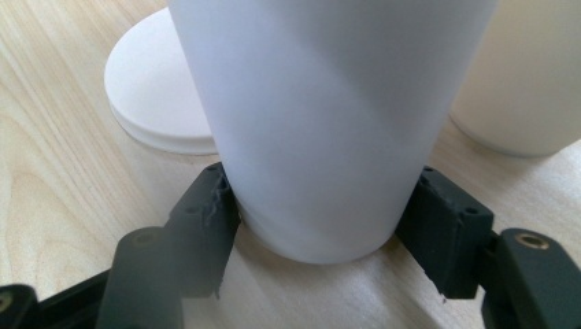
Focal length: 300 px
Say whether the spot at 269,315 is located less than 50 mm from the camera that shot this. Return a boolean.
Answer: False
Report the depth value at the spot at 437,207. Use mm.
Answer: 73 mm
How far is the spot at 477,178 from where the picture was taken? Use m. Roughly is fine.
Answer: 0.12 m
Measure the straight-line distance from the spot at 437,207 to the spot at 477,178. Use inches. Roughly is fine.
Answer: 2 in
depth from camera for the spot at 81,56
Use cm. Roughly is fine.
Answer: 16 cm
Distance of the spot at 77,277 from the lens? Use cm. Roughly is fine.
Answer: 10 cm
